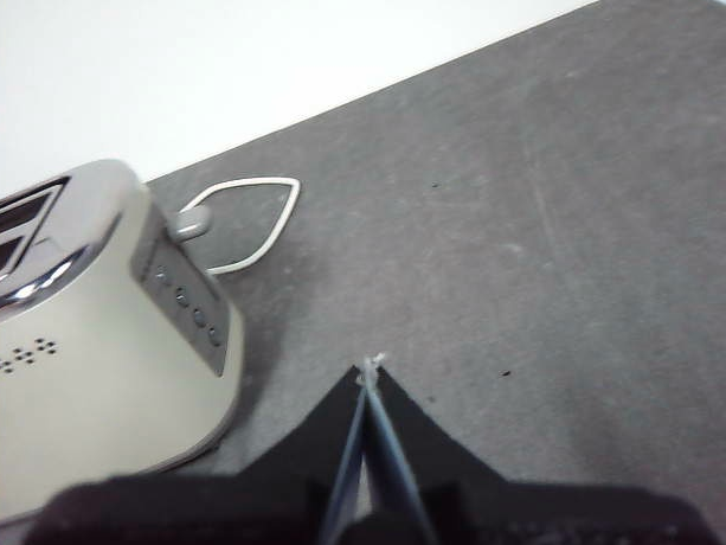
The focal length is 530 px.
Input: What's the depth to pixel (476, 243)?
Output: 454 mm
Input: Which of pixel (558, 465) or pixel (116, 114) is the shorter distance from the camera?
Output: pixel (558, 465)
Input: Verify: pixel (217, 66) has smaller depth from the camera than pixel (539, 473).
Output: no
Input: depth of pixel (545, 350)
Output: 354 mm
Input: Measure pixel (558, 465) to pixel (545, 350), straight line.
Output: 81 mm
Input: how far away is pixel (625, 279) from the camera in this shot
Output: 372 mm
